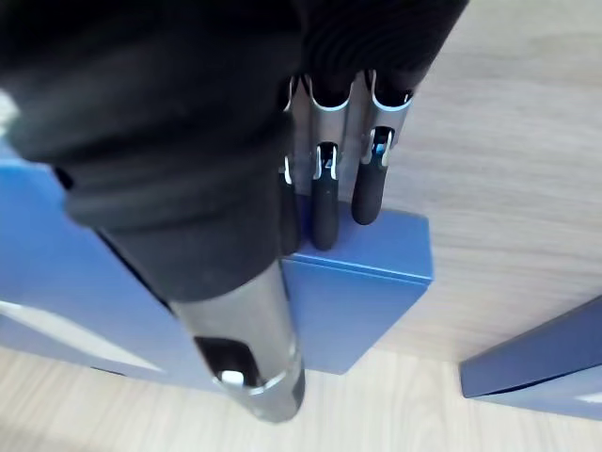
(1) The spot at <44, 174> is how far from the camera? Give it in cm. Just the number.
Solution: 10.3
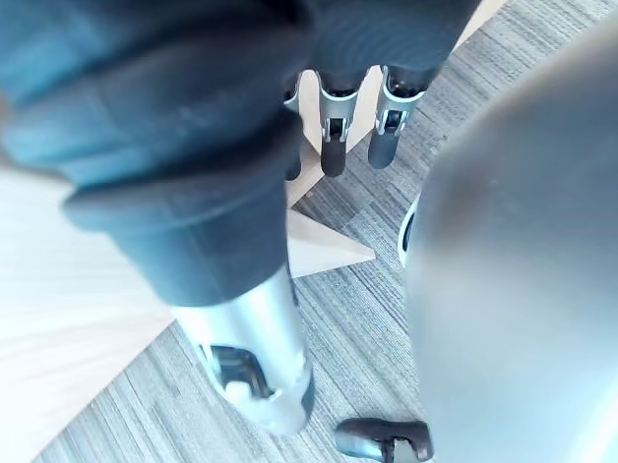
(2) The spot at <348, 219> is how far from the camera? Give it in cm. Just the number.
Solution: 65.5
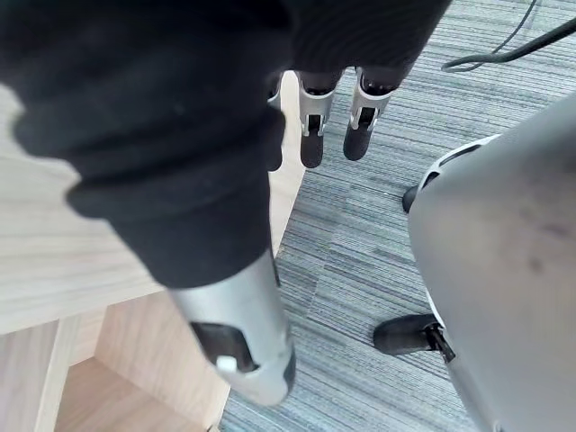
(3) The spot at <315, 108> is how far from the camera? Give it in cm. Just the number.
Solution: 14.6
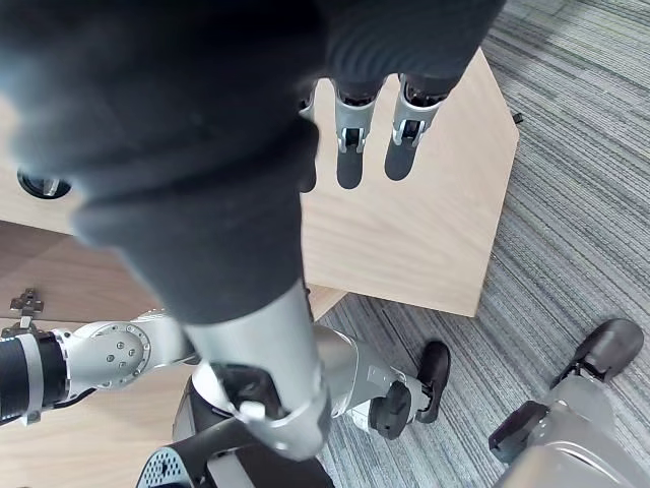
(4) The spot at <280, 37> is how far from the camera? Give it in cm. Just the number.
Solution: 4.2
